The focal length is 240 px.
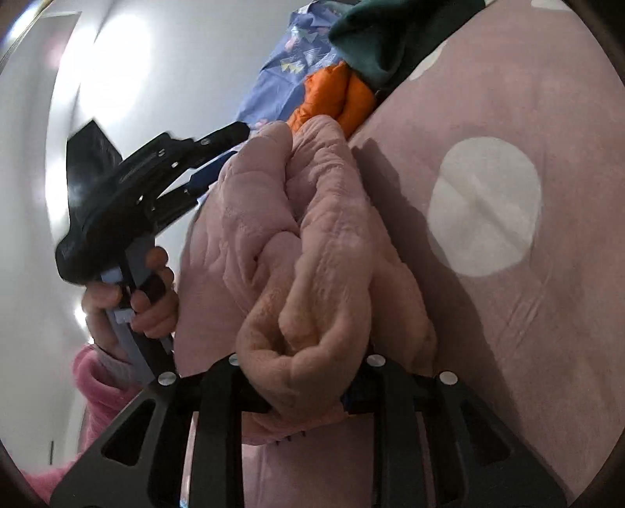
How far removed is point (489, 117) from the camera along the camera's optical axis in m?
0.076

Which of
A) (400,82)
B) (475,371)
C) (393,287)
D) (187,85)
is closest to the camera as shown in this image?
(475,371)

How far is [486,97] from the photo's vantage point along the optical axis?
3.06 inches

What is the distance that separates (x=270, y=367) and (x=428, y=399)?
0.175 feet

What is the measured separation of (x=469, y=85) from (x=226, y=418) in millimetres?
187

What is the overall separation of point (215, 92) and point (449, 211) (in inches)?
58.21

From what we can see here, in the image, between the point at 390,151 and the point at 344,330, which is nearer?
the point at 344,330

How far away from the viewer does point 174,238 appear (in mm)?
1682

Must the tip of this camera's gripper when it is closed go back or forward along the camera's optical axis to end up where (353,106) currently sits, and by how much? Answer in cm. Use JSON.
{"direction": "forward", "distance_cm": 14.9}

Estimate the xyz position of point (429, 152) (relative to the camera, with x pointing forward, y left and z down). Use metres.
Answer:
(0.117, -0.069, -0.059)

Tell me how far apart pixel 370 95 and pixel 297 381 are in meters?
0.334

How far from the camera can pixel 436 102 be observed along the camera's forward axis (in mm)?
118

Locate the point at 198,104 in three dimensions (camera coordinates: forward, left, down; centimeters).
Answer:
(112.3, 66.2, -89.2)

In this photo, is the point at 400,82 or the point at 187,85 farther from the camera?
the point at 187,85

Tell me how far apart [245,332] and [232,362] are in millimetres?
13

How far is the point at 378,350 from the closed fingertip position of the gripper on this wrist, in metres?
0.048

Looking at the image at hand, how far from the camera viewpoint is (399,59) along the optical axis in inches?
7.93

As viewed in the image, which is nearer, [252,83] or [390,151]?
[390,151]

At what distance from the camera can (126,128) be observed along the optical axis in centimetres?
116.6

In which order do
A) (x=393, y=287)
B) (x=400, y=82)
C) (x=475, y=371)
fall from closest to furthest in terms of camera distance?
(x=475, y=371) → (x=393, y=287) → (x=400, y=82)

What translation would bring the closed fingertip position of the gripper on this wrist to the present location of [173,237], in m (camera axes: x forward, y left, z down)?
(1.544, 1.062, -0.173)

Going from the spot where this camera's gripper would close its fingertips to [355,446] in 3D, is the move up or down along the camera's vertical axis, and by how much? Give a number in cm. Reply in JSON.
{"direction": "down", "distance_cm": 6.4}

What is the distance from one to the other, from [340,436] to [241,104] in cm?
131.8

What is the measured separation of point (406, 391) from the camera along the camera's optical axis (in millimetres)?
60

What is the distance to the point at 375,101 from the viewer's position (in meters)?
0.272

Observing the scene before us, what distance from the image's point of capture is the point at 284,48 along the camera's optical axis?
80.9 cm

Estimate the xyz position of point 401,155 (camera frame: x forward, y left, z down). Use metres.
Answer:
(0.147, -0.064, -0.068)
